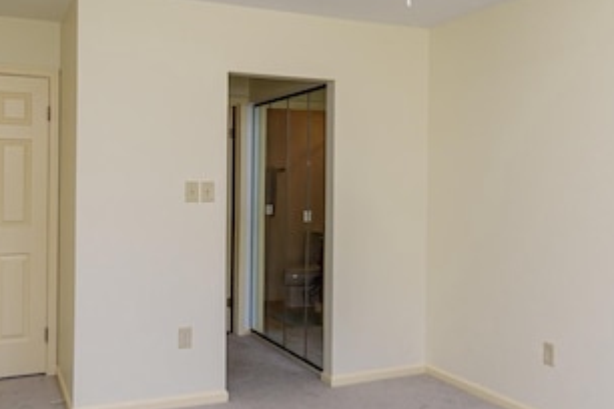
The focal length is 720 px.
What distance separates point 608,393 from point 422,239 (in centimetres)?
181

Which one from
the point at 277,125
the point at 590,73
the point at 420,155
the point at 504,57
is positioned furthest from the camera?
the point at 277,125

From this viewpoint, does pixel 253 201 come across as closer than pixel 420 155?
No

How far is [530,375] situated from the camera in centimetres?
388

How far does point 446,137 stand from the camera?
4.67 meters

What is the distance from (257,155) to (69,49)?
1979mm

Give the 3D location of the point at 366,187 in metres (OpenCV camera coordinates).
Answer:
(0.40, -0.11, 4.73)

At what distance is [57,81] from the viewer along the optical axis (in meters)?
5.06

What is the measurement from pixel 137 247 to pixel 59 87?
1498 millimetres

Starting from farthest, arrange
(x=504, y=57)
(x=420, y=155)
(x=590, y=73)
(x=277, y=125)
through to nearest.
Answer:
(x=277, y=125)
(x=420, y=155)
(x=504, y=57)
(x=590, y=73)

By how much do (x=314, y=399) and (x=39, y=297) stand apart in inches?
78.9

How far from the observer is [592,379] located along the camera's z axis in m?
3.44

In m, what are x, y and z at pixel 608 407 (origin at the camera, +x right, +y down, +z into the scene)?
(1.46, 0.98, 3.35)

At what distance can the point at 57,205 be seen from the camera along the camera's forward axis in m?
5.07

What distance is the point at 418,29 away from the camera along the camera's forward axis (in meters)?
4.82

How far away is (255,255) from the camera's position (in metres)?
6.22

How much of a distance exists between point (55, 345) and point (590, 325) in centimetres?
348

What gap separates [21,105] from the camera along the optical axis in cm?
499

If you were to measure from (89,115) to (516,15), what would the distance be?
7.91 feet

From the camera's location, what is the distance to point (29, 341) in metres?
5.08

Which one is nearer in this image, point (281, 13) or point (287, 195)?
point (281, 13)

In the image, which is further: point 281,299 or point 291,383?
point 281,299

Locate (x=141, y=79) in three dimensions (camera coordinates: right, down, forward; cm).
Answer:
(-90, -70, 417)
